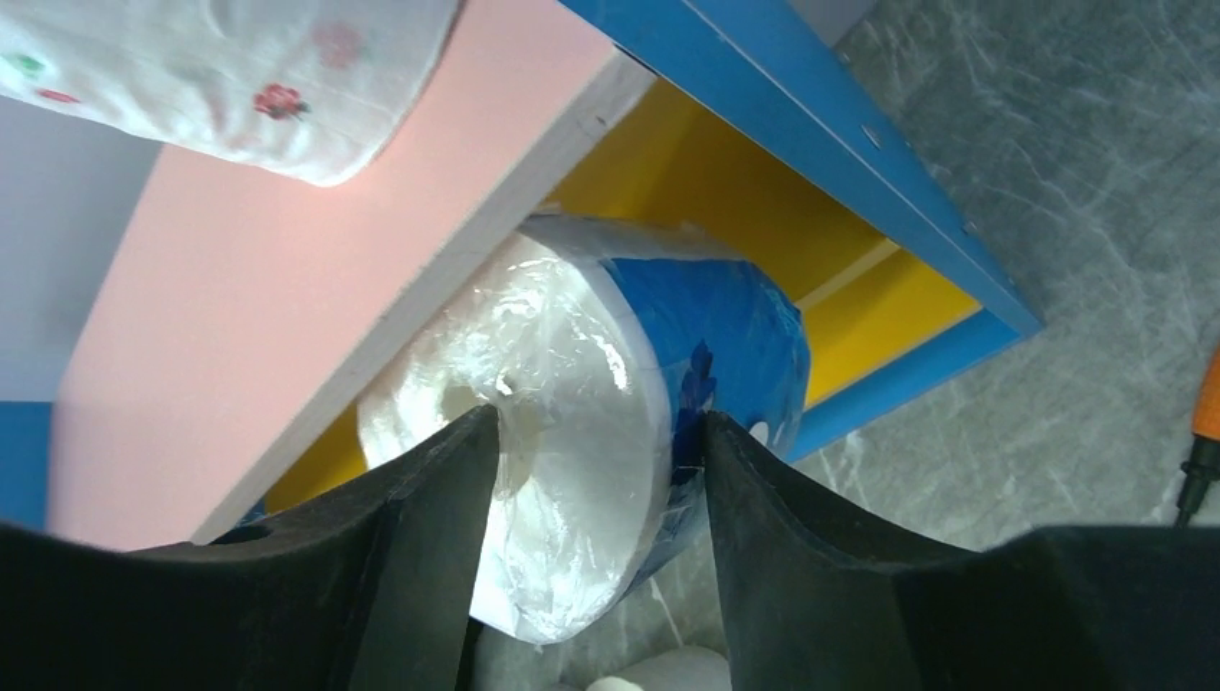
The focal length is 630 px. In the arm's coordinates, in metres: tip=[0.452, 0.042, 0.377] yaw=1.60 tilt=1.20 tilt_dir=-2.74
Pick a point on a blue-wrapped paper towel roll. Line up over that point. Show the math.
Blue-wrapped paper towel roll: pixel (616, 330)
Going straight down, the gripper lands at: (597, 420)
Offset right in the image ≈ 0.021 m
Offset up in the image ≈ 0.016 m
Image right, in the arm's axes = (cos(yaw), sin(yaw)) = (cos(1.60), sin(1.60)) = (-0.029, 1.000)
Image up, in the arm's axes = (-sin(yaw), cos(yaw)) = (-1.000, -0.029)
Move = offset right · image right + offset up · image up = 0.021 · (-0.029, 1.000) + 0.016 · (-1.000, -0.029) = (-0.017, 0.021) m
Target = tip + move = (0.452, 0.042) + (-0.017, 0.021) = (0.435, 0.063) m
Length of the move = √((-0.017)² + 0.021²) = 0.027 m
Lined up already (within 0.02 m)? 0.027 ≥ 0.02, so no
